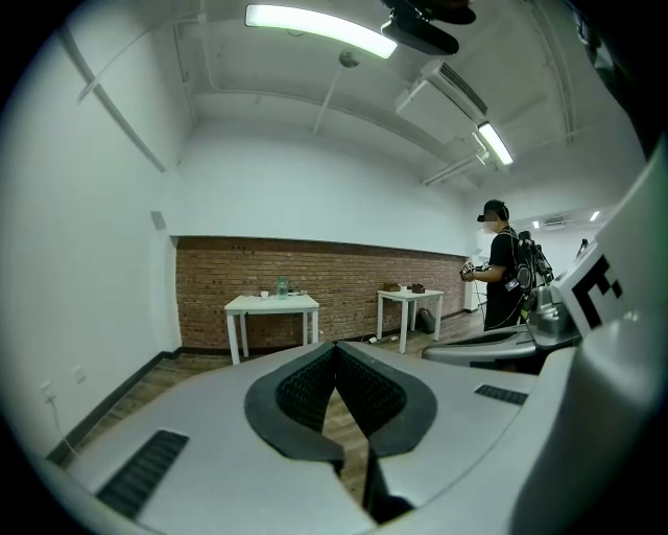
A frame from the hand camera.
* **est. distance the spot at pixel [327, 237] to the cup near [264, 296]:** 1.0 metres
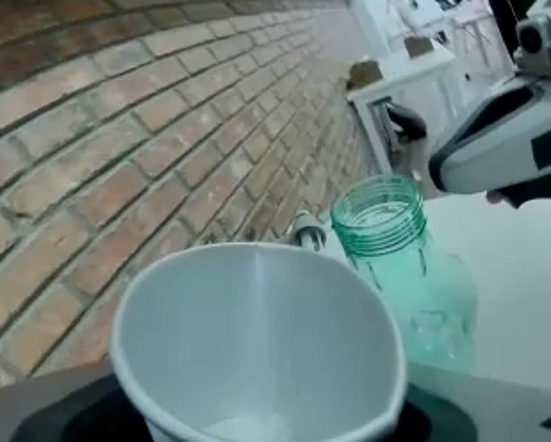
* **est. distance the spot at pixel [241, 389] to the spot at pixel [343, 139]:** 1.2 metres
